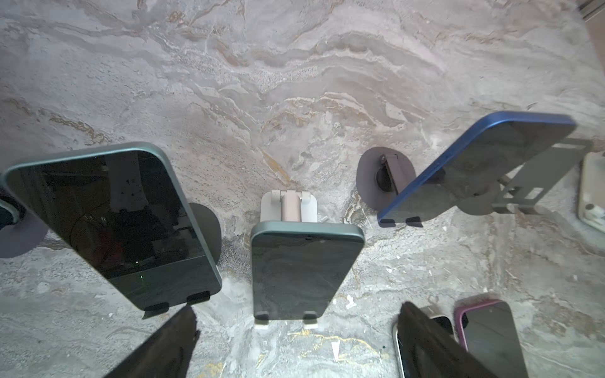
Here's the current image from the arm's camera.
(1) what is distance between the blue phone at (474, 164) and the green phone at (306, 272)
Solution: 14.5cm
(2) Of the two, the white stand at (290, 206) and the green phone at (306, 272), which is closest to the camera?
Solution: The green phone
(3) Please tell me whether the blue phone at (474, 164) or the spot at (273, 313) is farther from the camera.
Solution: The spot at (273, 313)
